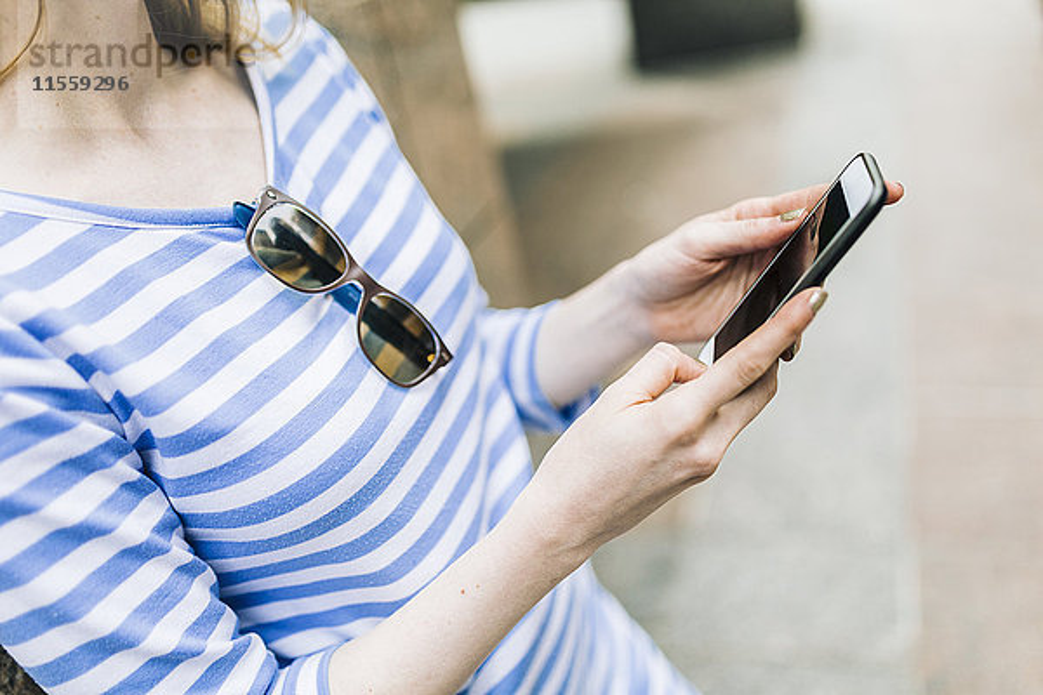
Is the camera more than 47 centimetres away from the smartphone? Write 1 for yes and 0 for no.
1
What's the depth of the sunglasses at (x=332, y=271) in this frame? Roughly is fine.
81 centimetres
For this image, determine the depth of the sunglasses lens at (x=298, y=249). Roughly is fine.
80 centimetres
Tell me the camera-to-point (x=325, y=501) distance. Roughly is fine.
78 centimetres
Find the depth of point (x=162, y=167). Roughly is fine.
81 centimetres
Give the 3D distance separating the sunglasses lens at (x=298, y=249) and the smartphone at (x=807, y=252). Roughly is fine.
26 centimetres
